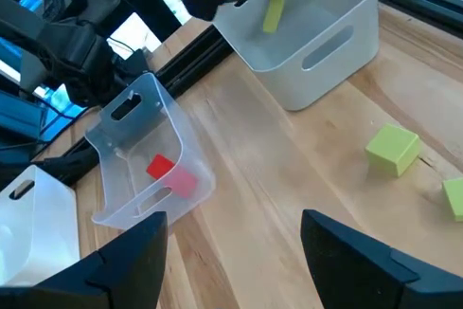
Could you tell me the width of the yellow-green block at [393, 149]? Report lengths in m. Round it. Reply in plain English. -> The yellow-green block at [393, 149] is approximately 0.04 m in width.
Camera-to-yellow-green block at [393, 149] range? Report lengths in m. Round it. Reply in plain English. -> Measured from the camera, the yellow-green block at [393, 149] is 0.25 m away.
